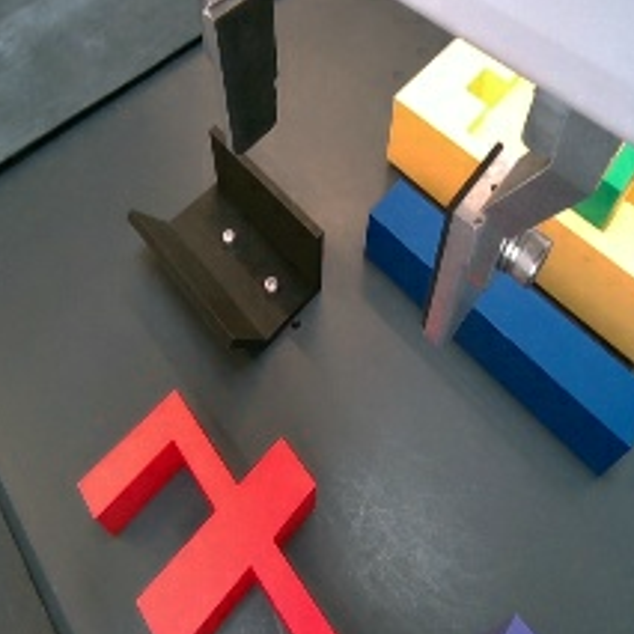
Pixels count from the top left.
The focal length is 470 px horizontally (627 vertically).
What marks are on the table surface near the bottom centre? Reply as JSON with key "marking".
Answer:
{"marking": "light scuffs"}
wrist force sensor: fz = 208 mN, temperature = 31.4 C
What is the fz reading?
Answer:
The fz reading is 208 mN.
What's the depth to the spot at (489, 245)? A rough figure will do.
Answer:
Depth: 11 cm.
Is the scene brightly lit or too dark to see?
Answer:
Brightly lit
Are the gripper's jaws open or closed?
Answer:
Open
